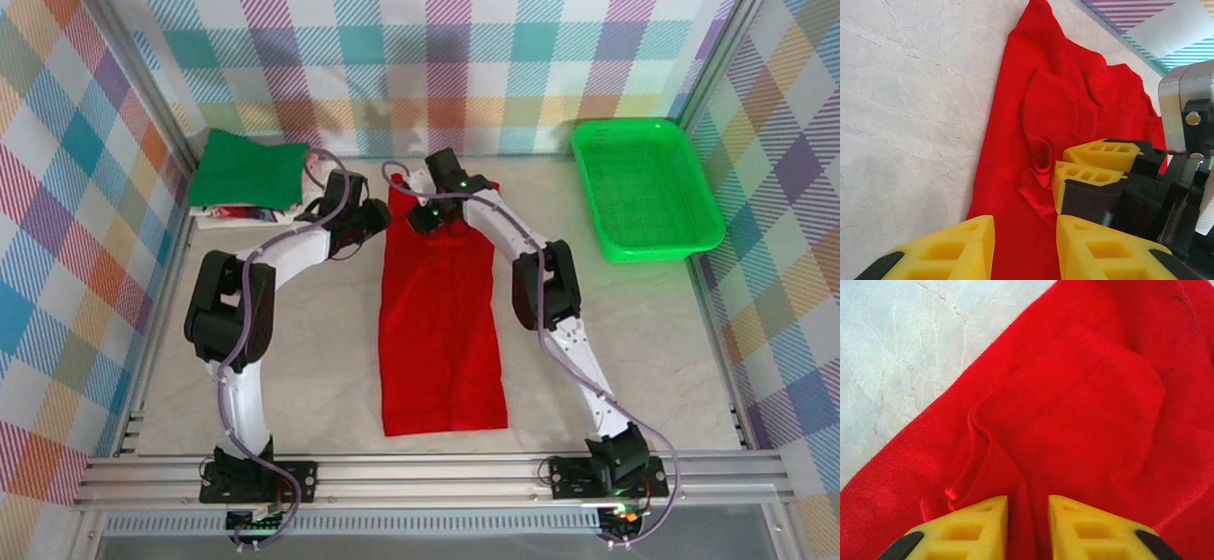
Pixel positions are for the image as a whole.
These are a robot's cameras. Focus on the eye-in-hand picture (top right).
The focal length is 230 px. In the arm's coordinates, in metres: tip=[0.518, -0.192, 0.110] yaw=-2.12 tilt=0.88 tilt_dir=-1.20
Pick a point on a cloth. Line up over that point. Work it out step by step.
Cloth: at (1056, 105)
Where the gripper would land: (954, 211)
Gap right in the image ≈ 0.083 m
Gap up in the image ≈ 0.090 m
Image right, in the arm's axes = (cos(yaw), sin(yaw)) = (cos(-2.12), sin(-2.12)) = (-0.522, -0.853)
Image up, in the arm's axes = (-sin(yaw), cos(yaw)) = (0.853, -0.522)
Move = gap right · image right + gap up · image up = 0.083 · (-0.522, -0.853) + 0.090 · (0.853, -0.522) = (0.033, -0.118) m
Target = tip + move = (0.518, -0.192) + (0.033, -0.118) = (0.551, -0.310) m
Distance to move = √(0.033² + (-0.118)²) = 0.123 m
Lined up already (within 0.02 m)? 0.123 ≥ 0.02, so no
